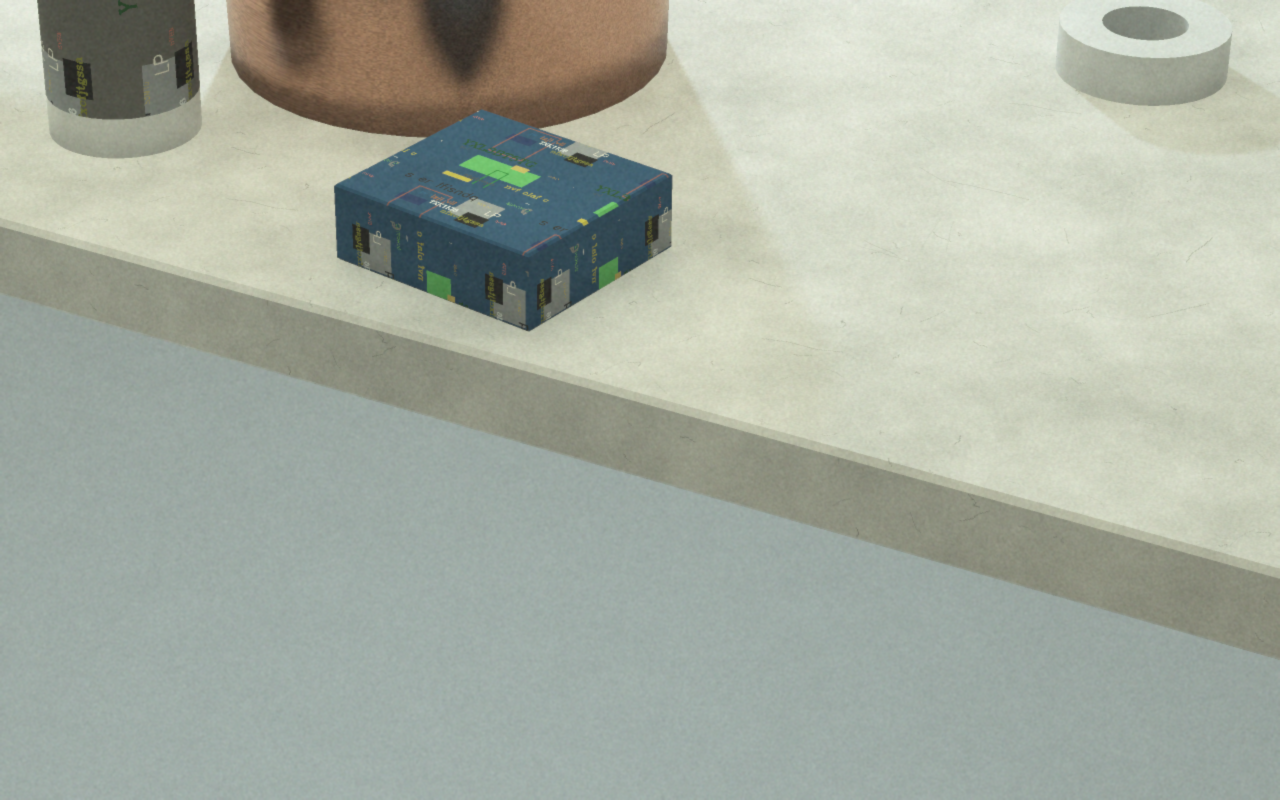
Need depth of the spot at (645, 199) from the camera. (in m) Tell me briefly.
The spot at (645, 199) appears at a camera distance of 1.039m.
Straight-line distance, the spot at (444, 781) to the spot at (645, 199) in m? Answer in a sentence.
In the real scene, the spot at (444, 781) and the spot at (645, 199) are separated by 1.165m, point to point.
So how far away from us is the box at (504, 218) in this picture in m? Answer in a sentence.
From the viewpoint of this photo, the box at (504, 218) is 1.017m away.
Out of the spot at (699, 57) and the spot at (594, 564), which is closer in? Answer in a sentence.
Comparing the spot at (699, 57) with the spot at (594, 564), the nearer to the camera is the spot at (699, 57).
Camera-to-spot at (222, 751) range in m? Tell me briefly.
The depth of the spot at (222, 751) is 2.178m.
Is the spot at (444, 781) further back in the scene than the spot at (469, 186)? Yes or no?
Yes.
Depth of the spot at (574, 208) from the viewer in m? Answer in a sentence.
The range from the camera to the spot at (574, 208) is 1.024m.
